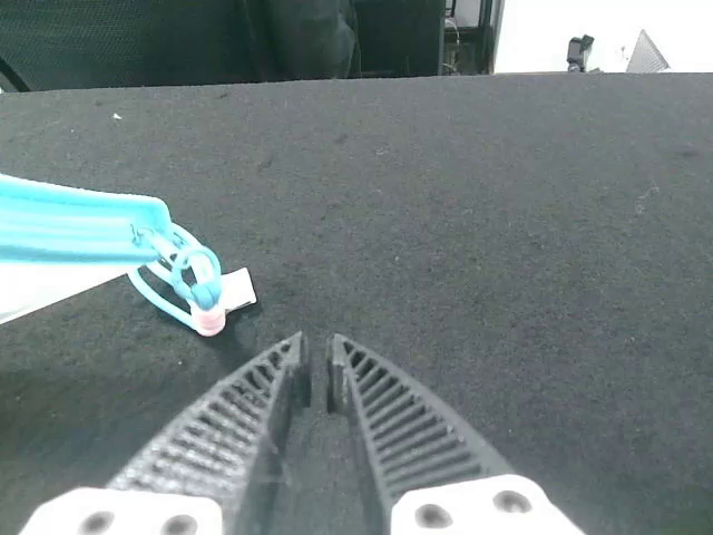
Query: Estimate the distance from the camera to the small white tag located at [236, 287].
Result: 0.269 meters.
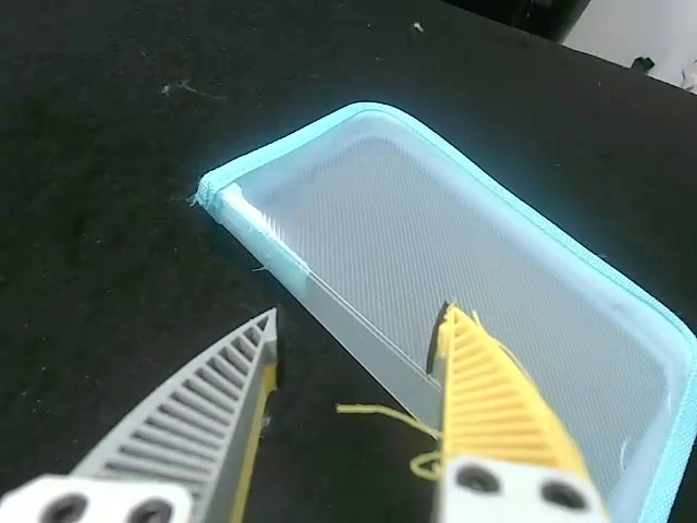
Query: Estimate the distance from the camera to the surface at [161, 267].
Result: 0.236 meters.
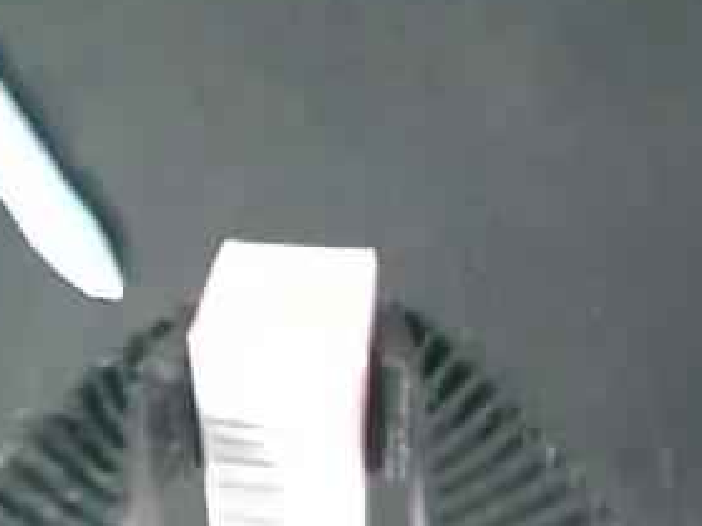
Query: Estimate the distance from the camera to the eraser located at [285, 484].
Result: 0.124 meters.
